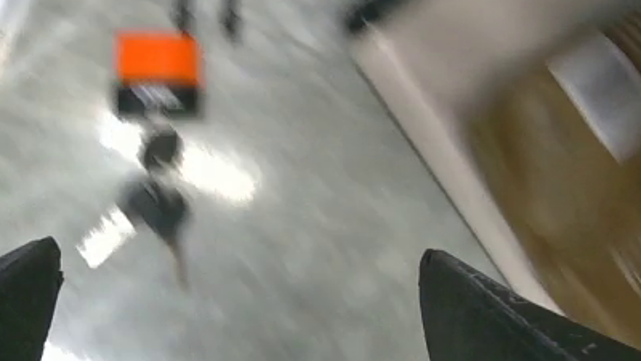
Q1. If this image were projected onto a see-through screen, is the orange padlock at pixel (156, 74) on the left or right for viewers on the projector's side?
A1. left

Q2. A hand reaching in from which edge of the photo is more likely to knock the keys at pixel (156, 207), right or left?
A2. left

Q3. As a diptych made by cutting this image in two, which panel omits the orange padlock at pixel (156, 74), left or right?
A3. right

